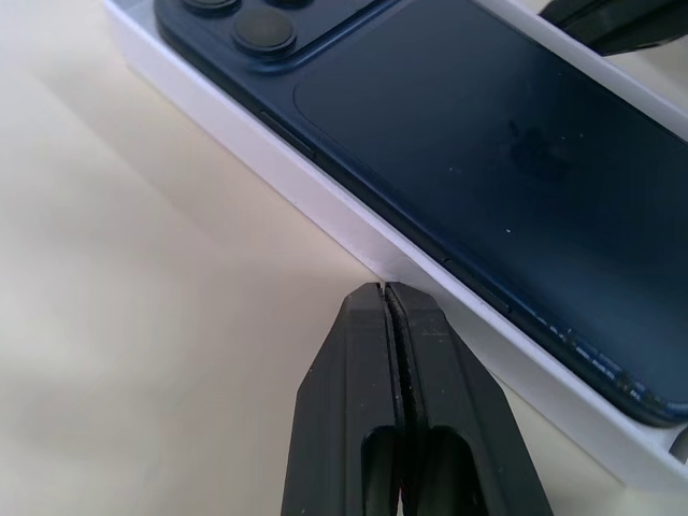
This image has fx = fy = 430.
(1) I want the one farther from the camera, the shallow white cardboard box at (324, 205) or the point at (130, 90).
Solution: The point at (130, 90).
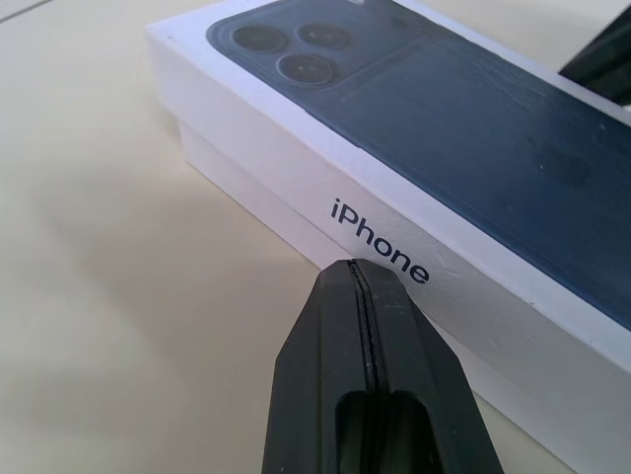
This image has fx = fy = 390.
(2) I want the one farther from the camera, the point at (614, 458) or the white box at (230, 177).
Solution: The white box at (230, 177).
